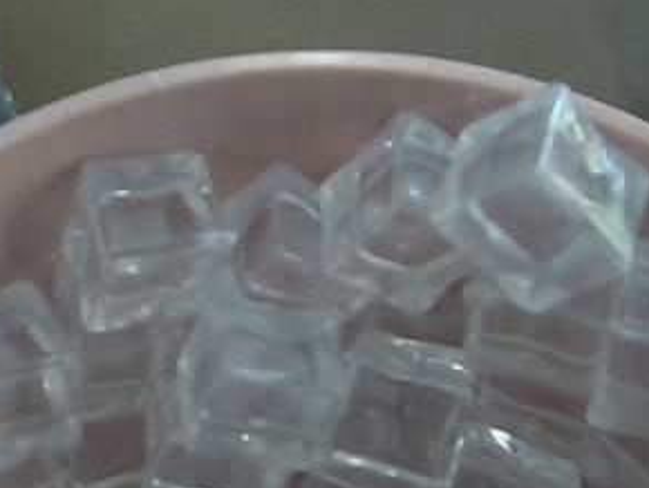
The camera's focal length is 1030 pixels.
The surface at (30, 184) — depth?
~159 millimeters
For this image, determine the depth of the surface at (59, 424).
~176 millimeters
Estimate how far from the lens the surface at (106, 477) is.
~181 millimeters
So how far is the surface at (106, 477) from the surface at (30, 184)?
~56 millimeters
Estimate the camera's range to the surface at (21, 265).
~169 millimeters
Camera distance of the surface at (184, 126)?
~162 millimeters
